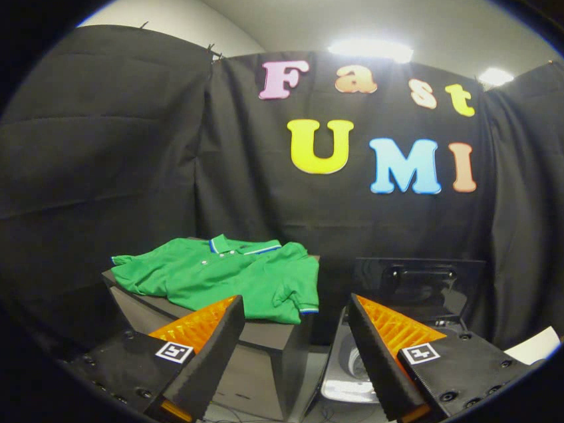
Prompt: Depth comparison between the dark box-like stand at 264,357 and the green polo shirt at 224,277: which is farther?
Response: the green polo shirt

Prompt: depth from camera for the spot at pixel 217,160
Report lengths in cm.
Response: 106.0 cm

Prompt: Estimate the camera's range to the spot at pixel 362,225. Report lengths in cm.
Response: 98.2 cm

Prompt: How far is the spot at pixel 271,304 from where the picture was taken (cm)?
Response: 23.9 cm

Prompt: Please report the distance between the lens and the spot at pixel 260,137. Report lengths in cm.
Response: 101.4 cm

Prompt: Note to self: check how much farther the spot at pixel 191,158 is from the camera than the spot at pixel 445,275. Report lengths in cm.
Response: 67.3 cm

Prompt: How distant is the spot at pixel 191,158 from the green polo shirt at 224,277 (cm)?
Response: 94.1 cm

